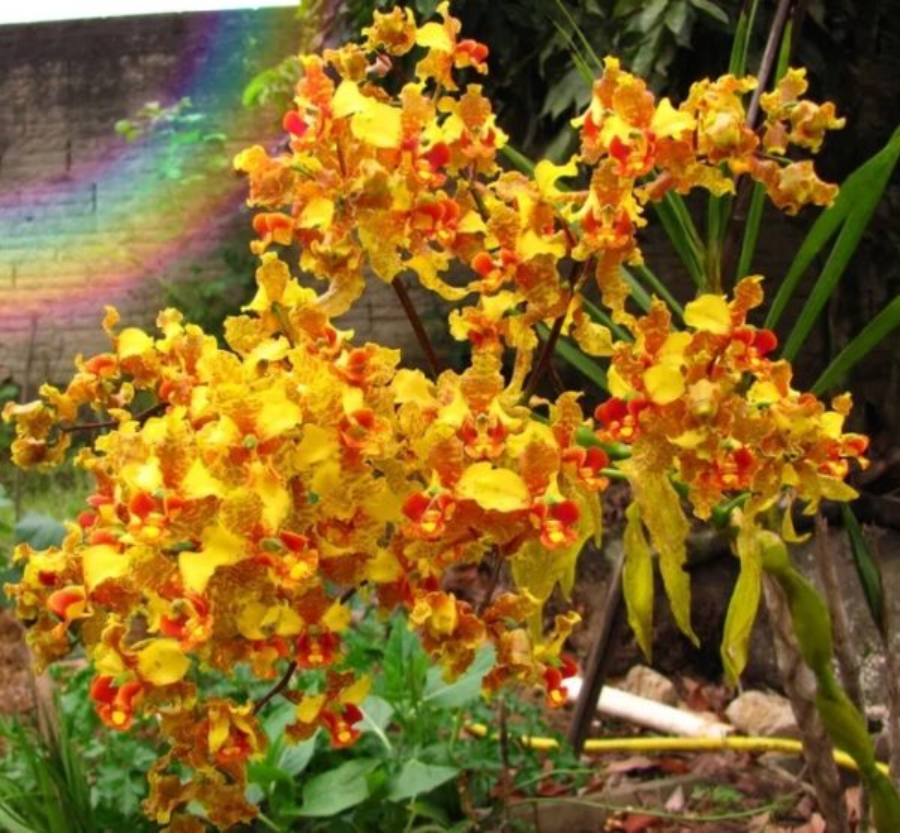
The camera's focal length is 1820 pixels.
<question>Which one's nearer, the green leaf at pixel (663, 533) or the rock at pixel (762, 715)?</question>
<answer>The green leaf.</answer>
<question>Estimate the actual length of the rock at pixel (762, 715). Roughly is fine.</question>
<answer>Approximately 0.1 metres.</answer>
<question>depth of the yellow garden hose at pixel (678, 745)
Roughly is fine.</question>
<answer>Approximately 2.6 metres.</answer>
